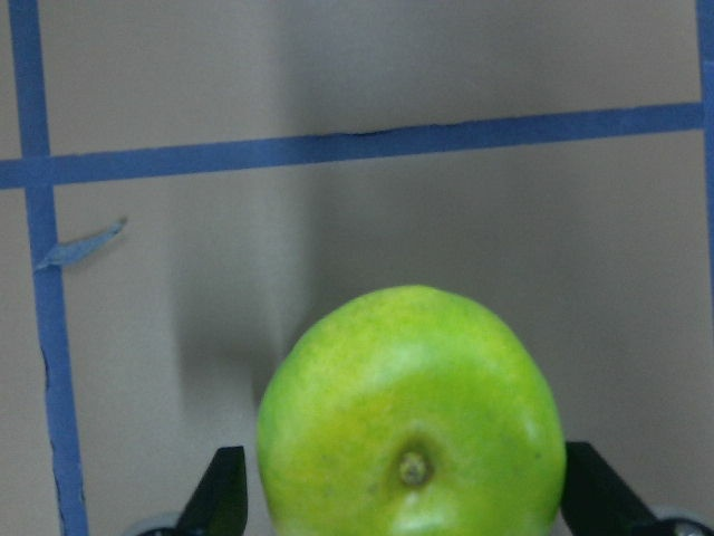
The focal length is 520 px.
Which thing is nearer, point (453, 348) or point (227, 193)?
point (453, 348)

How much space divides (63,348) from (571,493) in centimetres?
16.5

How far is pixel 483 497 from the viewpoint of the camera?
0.412 feet

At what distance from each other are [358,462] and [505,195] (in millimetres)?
107

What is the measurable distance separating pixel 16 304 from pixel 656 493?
0.770 feet

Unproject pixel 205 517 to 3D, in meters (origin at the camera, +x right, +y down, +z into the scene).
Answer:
(-0.033, 0.053, 0.112)

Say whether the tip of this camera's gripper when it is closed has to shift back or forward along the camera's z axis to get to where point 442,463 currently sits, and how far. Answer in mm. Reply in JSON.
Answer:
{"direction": "back", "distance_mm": 34}

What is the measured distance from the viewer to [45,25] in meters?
0.173

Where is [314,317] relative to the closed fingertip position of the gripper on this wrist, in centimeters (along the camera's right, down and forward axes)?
(-2.8, -4.1, 2.0)

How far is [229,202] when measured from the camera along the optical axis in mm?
178

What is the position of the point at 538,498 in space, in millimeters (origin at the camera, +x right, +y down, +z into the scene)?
(44, 57, 128)

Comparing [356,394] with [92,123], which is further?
[92,123]

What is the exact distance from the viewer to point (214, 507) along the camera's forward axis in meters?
0.117

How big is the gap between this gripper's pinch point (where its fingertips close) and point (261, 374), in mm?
55

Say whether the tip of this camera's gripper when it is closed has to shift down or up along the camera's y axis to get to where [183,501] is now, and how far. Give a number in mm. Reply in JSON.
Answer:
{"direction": "down", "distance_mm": 23}

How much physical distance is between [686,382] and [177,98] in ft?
0.676

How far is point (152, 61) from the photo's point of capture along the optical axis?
0.576 ft

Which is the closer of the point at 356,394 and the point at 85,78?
the point at 356,394

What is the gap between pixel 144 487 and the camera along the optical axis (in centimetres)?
17.8

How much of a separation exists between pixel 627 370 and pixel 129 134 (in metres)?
0.193

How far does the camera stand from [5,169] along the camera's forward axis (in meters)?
0.172

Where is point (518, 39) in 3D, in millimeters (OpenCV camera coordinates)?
(56, -81, 182)

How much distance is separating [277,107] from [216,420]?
0.110 metres

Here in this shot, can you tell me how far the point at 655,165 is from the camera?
0.185m

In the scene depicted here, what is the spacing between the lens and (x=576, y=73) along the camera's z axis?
0.183 metres
